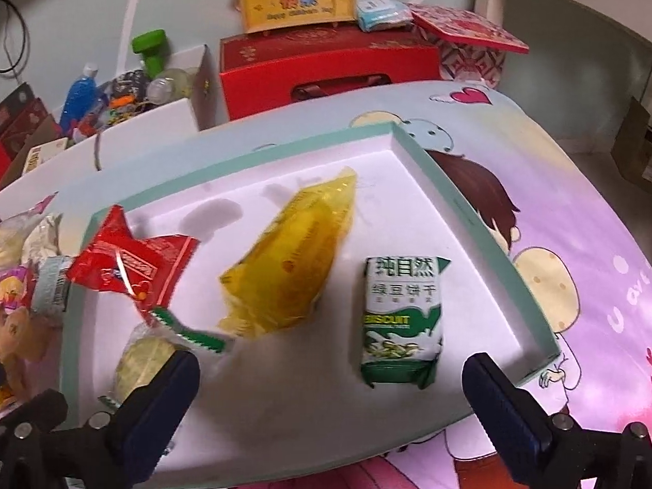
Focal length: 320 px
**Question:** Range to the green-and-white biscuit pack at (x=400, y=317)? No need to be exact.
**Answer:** About 6 in.

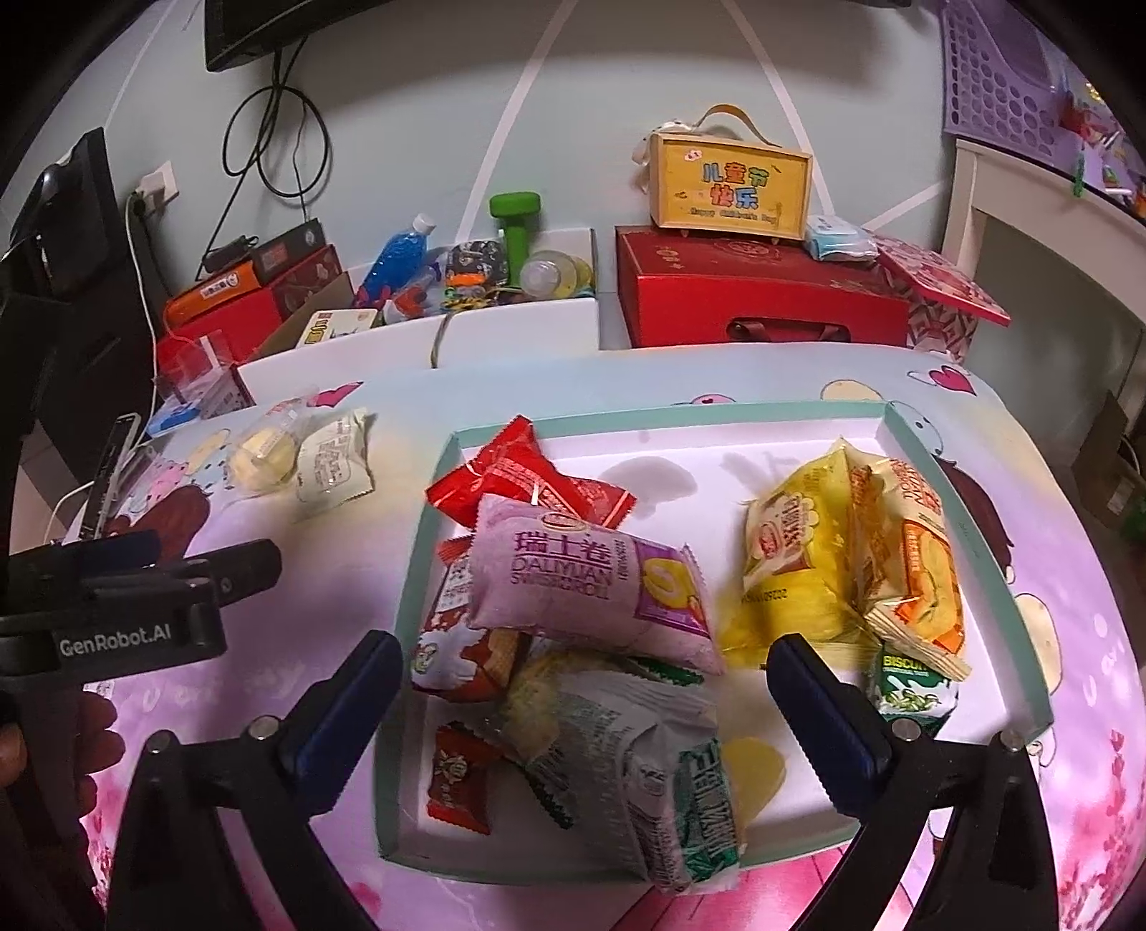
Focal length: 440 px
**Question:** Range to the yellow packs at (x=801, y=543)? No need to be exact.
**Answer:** About 6 in.

